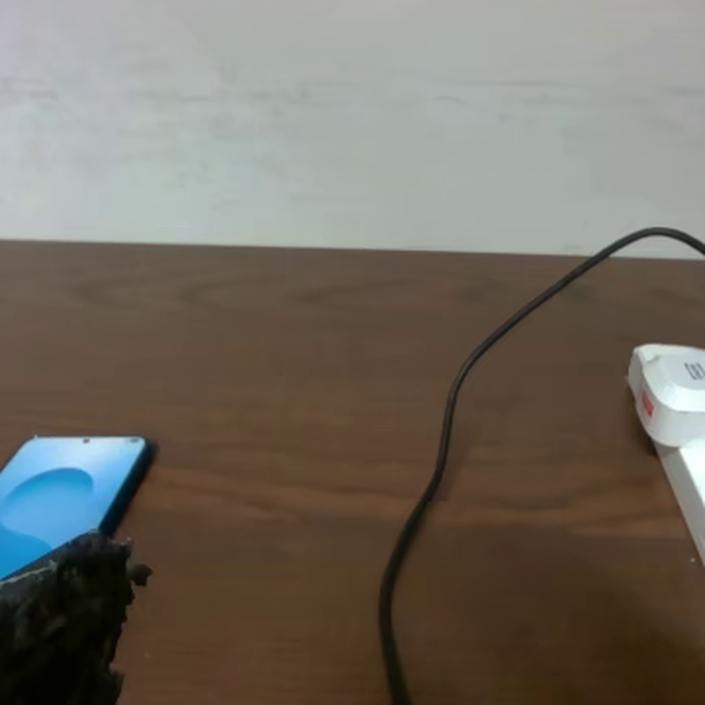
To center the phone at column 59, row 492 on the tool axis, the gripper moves 0.188 meters left and 0.131 meters down.
